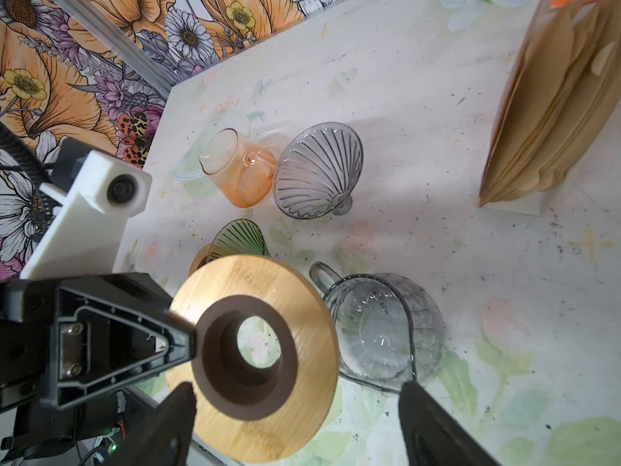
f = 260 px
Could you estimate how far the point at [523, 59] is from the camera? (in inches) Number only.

8.0

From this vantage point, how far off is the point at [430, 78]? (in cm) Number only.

35.8

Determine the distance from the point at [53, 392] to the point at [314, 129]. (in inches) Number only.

11.8

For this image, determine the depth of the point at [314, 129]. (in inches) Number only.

12.3

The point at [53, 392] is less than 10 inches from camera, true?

yep

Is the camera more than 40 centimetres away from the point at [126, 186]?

nope

